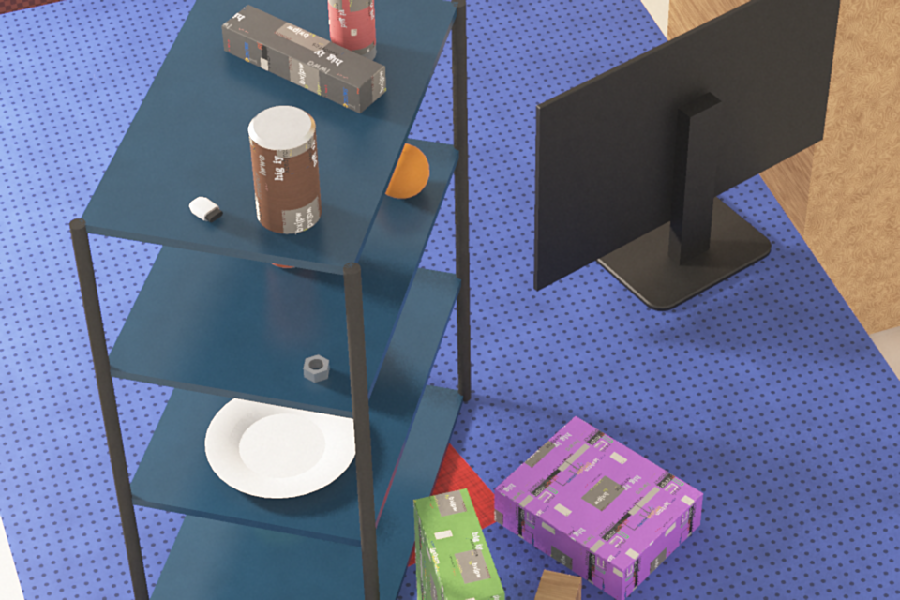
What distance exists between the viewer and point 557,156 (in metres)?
3.012

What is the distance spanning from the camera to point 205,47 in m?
2.614

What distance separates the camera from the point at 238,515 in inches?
105.87

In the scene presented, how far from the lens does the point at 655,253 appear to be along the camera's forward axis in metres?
3.302

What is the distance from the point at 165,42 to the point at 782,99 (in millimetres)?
1008

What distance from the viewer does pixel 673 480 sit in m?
2.932

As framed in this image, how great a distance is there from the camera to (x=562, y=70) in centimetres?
361.1

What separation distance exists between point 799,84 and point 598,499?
2.331 ft

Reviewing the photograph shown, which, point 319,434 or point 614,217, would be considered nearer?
point 319,434

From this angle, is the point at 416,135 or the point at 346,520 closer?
the point at 346,520

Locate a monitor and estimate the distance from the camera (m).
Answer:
(679, 150), 3.153 m

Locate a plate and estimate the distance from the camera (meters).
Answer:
(277, 448), 2.756 meters

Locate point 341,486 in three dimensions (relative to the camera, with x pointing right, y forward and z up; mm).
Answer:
(-125, 2718, -215)

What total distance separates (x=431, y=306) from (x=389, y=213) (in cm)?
22.8

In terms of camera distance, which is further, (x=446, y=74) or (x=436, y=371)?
(x=446, y=74)

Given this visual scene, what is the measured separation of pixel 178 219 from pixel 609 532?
0.757m

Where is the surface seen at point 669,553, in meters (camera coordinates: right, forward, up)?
(0.274, 2.924, -0.316)

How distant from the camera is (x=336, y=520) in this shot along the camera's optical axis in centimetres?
268.1

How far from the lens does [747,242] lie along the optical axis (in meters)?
3.316
